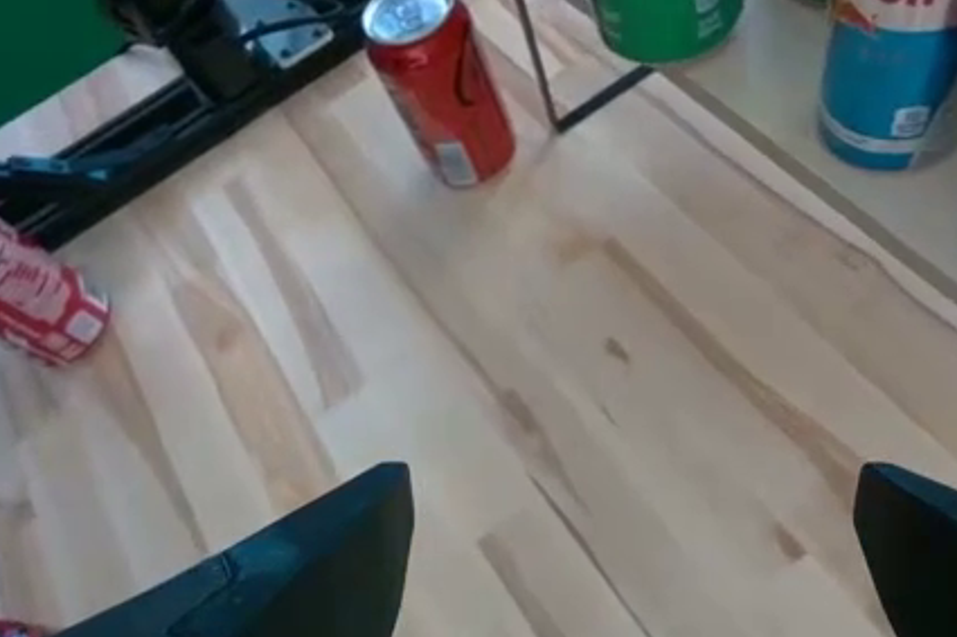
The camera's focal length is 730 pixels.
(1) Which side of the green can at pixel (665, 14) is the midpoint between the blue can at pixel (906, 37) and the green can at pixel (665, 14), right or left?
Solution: Right.
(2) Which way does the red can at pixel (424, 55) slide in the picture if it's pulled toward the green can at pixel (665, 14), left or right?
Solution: Right.
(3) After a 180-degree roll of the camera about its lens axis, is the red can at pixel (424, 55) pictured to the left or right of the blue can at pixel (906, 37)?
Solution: Right.
